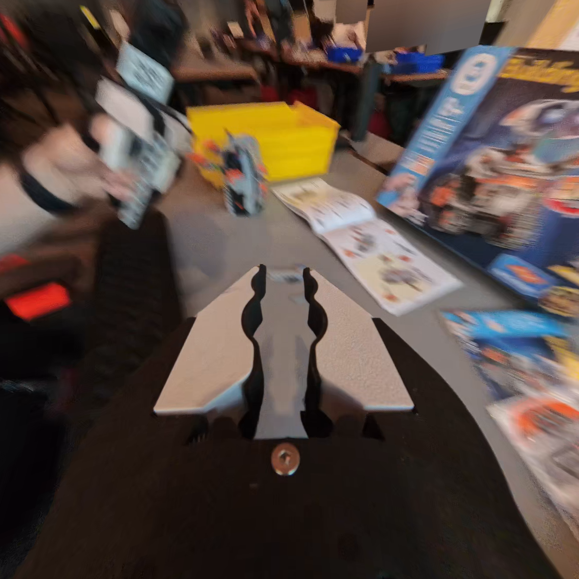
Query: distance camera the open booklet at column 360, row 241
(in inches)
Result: Roughly 15.1 in
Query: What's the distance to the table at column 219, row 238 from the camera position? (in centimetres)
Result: Roughly 39.8 cm
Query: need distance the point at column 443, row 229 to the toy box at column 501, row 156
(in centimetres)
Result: Roughly 10.2 cm
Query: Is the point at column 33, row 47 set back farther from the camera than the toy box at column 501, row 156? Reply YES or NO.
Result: YES
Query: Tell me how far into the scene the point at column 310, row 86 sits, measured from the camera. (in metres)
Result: Roughly 3.439 m
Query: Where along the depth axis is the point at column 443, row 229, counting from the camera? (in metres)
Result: Roughly 0.359 m
